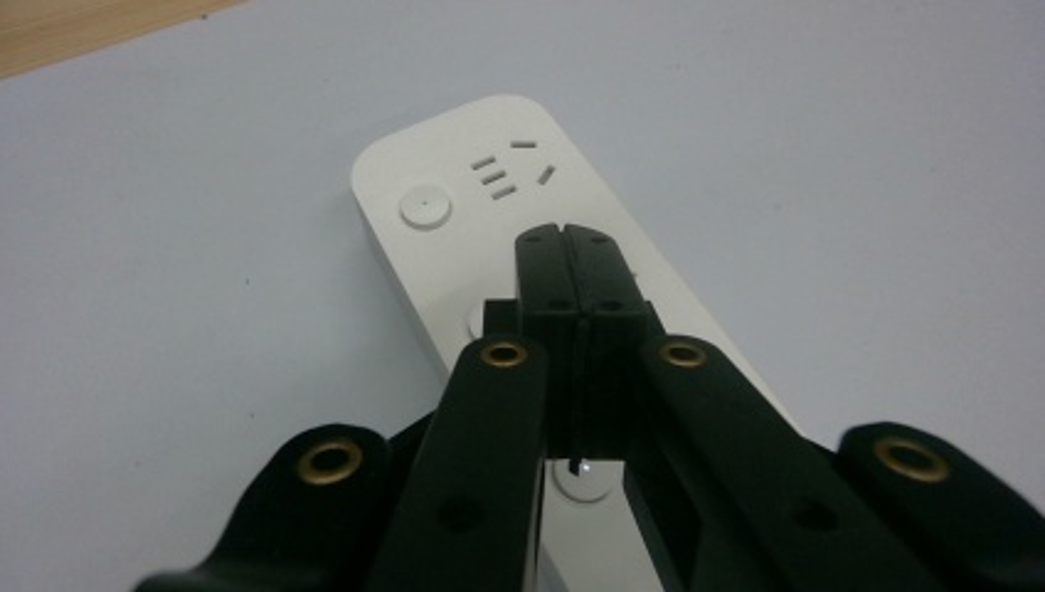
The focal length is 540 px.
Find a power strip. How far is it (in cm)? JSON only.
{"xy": [481, 176], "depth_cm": 16.0}
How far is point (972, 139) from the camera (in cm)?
21.8
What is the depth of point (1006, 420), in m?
0.164
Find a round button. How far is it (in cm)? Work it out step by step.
Pixel: (425, 205)
Edges: (400, 207), (449, 207)
Span in the image = 449 - 400 = 49 px
Real span ≈ 1.4 cm
Distance = focal length · real span / span in the image = 540 · 1.4 / 49 = 15.4 cm
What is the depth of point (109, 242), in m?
0.183
